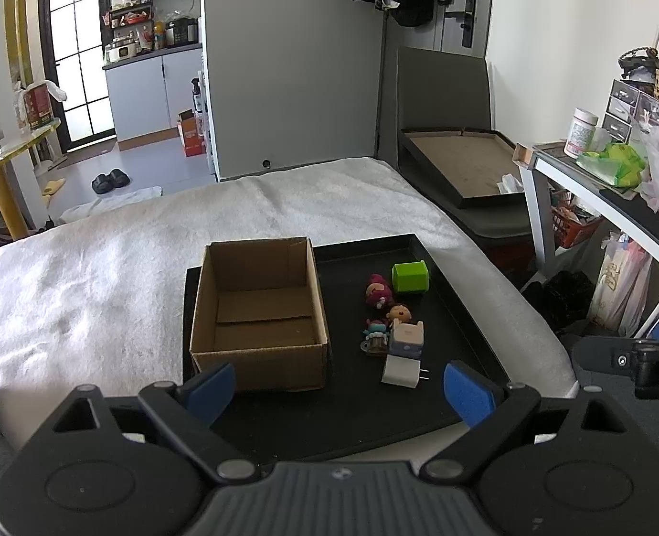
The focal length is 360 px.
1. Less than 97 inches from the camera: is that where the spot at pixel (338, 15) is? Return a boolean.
true
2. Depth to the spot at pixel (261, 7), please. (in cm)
I'd say 131.7 centimetres.
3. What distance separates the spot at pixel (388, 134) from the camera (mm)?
Depth: 1898 millimetres.
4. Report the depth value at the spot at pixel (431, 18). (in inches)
47.5 inches from the camera.
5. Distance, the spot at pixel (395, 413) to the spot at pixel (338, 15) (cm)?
They're about 178.5 centimetres apart.
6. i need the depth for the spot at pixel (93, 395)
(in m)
0.075 metres from the camera.
